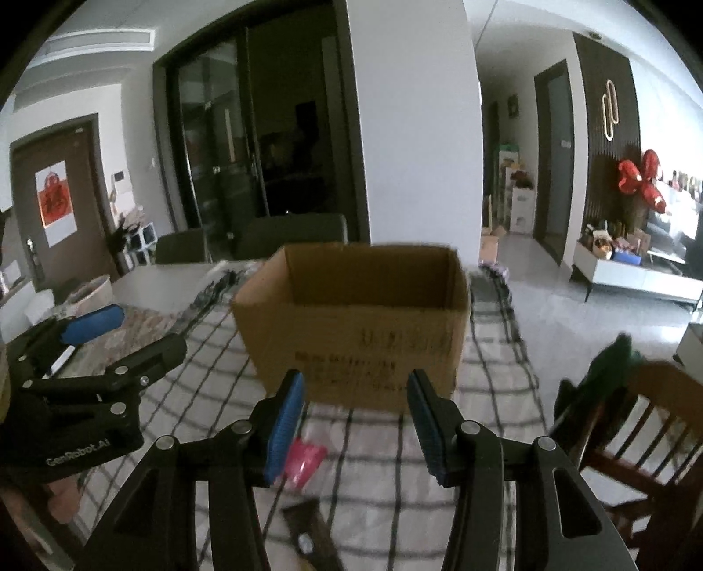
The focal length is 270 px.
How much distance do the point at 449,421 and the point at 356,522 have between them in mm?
198

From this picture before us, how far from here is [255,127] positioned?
1346 mm

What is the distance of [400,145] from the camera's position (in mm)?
1137

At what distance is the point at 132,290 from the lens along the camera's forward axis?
0.732 metres

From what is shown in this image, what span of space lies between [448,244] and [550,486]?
1421mm

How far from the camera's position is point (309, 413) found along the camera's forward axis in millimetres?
306

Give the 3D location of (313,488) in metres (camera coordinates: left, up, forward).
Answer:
(0.042, -0.185, 0.222)

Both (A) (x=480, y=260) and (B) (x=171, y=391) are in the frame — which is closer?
(B) (x=171, y=391)

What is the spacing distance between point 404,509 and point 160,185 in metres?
2.358

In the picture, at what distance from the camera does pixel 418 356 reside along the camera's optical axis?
233 mm

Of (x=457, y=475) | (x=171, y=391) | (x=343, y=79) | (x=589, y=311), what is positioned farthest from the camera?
(x=589, y=311)

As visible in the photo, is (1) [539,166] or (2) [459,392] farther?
(1) [539,166]

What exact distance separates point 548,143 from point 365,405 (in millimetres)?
3487

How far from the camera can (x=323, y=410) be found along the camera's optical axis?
0.310 metres

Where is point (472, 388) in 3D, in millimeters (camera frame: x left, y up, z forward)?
(-148, -110, 311)

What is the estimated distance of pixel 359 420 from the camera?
0.964 ft

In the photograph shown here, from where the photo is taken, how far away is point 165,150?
142.8 cm
